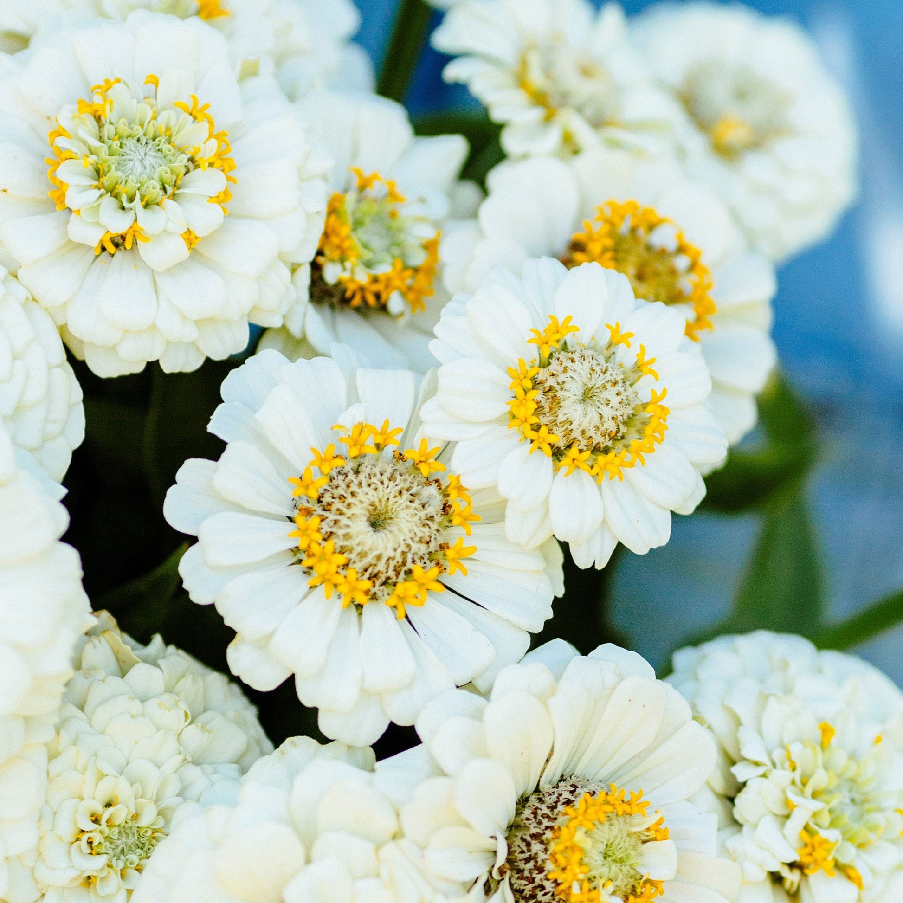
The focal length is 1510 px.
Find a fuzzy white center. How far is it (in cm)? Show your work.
Location: (382, 518)
Edge pixels: (333, 470), (431, 564)
Apparent span = sqrt((431 - 333)^2 + (564 - 470)^2) = 136 px
Actual span: about 1.5 cm
Distance = focal length * actual span / apparent span = 1510 * 1.5 / 136 = 16.7 cm
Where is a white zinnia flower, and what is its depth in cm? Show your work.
Location: (351, 548)
Edge pixels: (223, 383), (478, 684)
Apparent span = sqrt((478 - 223)^2 + (684 - 383)^2) = 394 px
Actual span: about 4.4 cm
Distance = focal length * actual span / apparent span = 1510 * 4.4 / 394 = 16.9 cm
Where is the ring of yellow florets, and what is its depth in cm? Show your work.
Location: (376, 511)
Edge pixels: (312, 450), (444, 589)
Apparent span = sqrt((444 - 312)^2 + (589 - 450)^2) = 192 px
Actual span: about 2.2 cm
Distance = focal length * actual span / apparent span = 1510 * 2.2 / 192 = 17.3 cm
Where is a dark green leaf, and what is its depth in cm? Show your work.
Location: (777, 577)
Edge pixels: (754, 629), (803, 490)
Apparent span = sqrt((803 - 754)^2 + (629 - 490)^2) = 147 px
Actual span: about 2.4 cm
Distance = focal length * actual span / apparent span = 1510 * 2.4 / 147 = 24.7 cm
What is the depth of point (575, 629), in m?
0.208
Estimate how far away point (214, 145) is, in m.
0.174
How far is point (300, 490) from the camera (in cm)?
16.8
